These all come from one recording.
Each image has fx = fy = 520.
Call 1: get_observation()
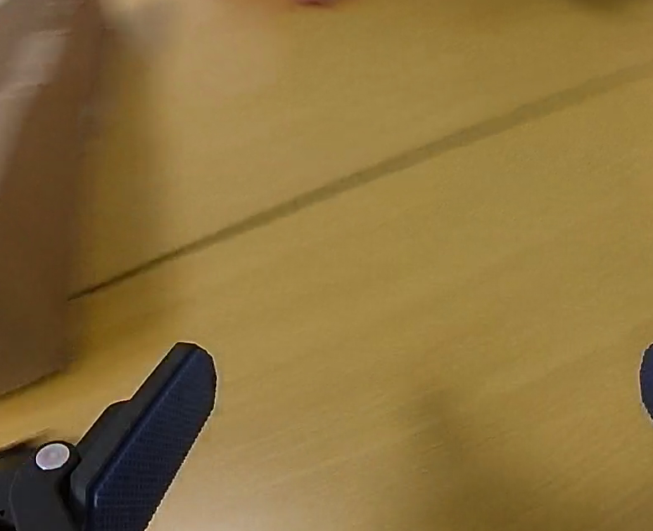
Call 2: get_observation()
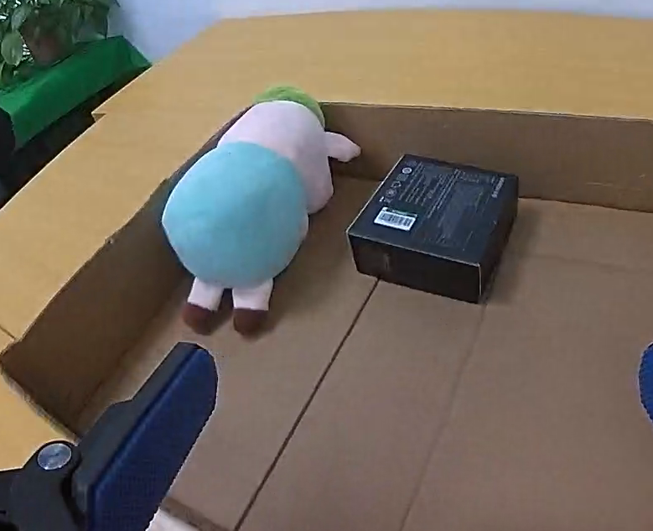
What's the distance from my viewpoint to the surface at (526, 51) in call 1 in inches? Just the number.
9.6

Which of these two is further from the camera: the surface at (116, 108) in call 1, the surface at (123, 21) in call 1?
surface at (123, 21) in call 1

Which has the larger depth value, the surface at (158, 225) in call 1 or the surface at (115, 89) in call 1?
surface at (115, 89) in call 1

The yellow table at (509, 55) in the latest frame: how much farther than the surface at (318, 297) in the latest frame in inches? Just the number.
8.7

